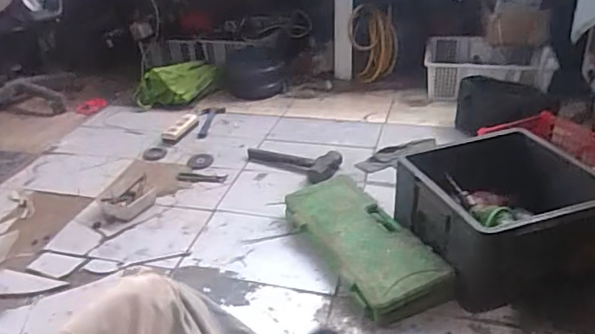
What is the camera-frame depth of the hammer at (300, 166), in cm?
180.8
